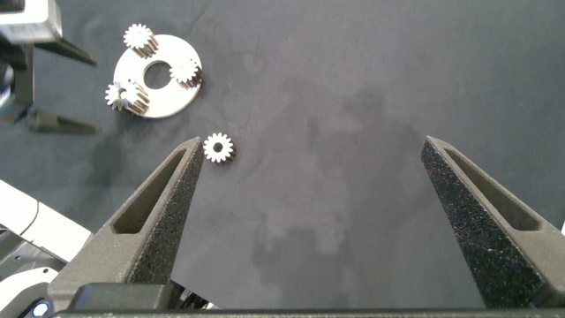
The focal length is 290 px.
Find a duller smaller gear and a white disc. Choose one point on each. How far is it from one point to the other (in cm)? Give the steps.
Duller smaller gear: at (187, 71), depth ≈ 41.2 cm
White disc: at (171, 97), depth ≈ 43.7 cm
Difference in the image plane ≈ 4.6 cm
Depth difference = 43.7 − 41.2 = 2.5 cm
Straight-line distance = √(difference in the image plane² + depth difference²) = √(4.6² + 2.5²) = 5.2 cm
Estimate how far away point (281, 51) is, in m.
0.450
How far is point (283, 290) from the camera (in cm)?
38.5
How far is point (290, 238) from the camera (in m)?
0.397
